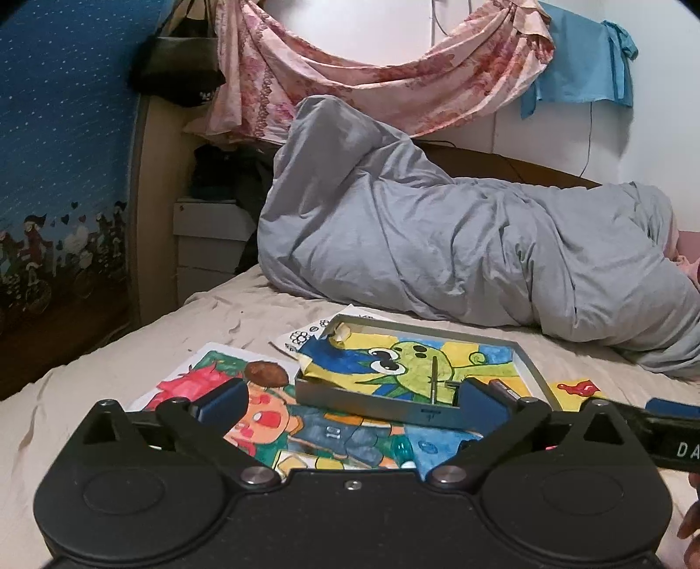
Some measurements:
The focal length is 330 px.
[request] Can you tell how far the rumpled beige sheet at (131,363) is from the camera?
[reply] 394 mm.
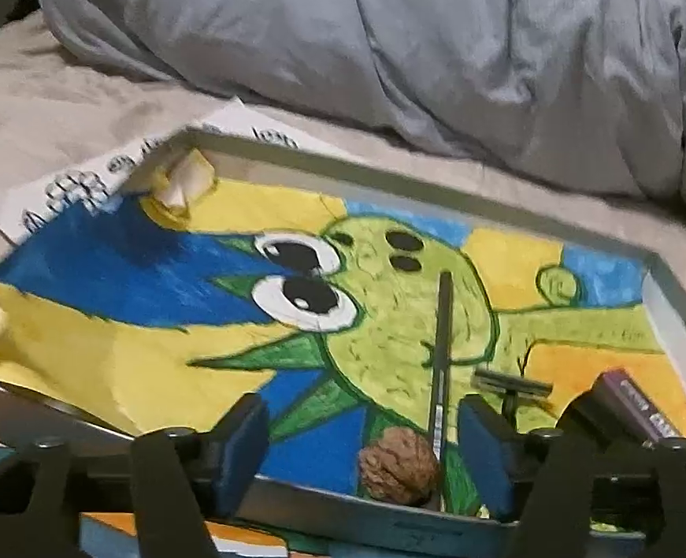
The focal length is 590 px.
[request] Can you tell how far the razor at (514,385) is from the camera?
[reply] 277 mm.
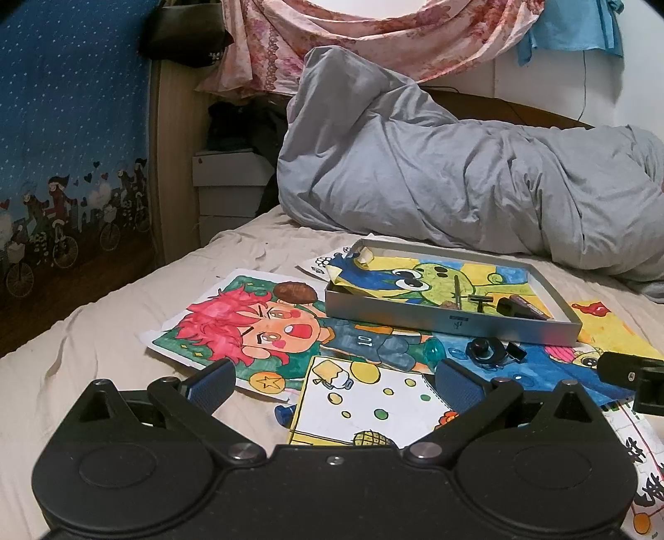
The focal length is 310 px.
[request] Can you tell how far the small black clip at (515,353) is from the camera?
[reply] 315 mm.
